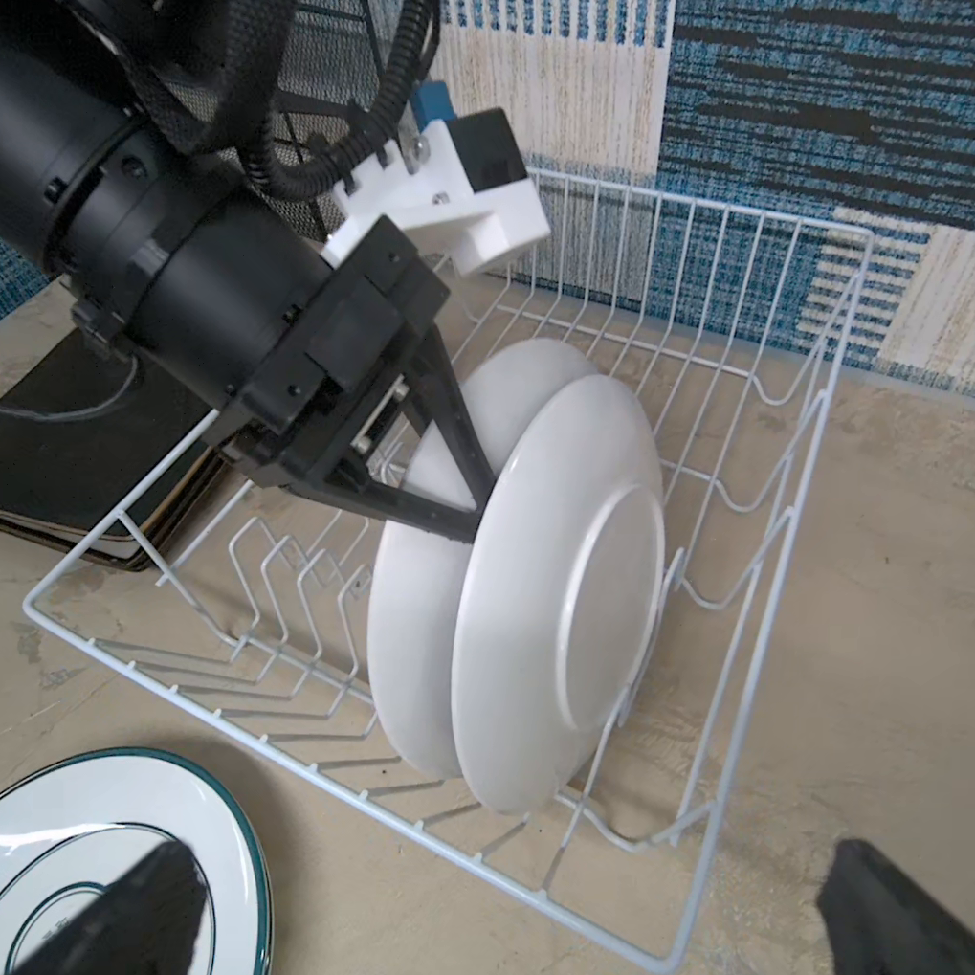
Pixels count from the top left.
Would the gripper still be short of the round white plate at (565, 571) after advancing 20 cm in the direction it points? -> No
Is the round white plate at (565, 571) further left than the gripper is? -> No
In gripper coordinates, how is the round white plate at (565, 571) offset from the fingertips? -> Right 2.3 cm, down 4.6 cm and forward 15.9 cm
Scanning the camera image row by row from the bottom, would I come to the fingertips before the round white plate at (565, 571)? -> Yes
